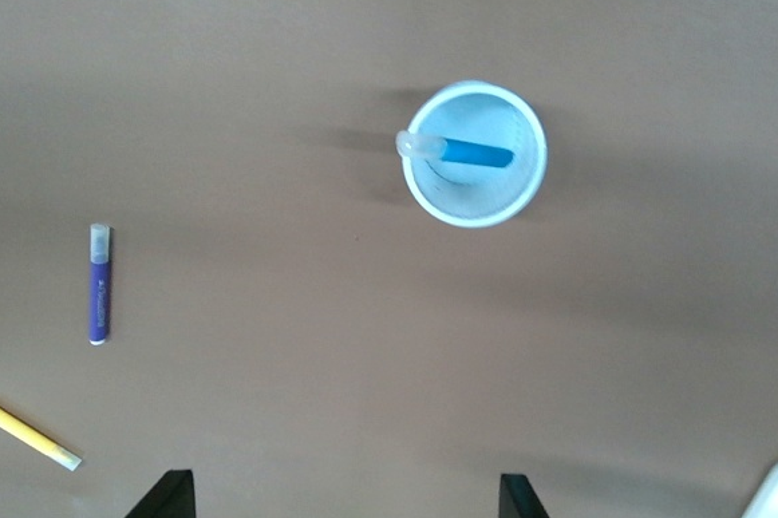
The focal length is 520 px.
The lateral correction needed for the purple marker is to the left.
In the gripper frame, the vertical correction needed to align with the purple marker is 0.007 meters up.
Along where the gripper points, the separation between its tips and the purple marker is 0.354 meters.
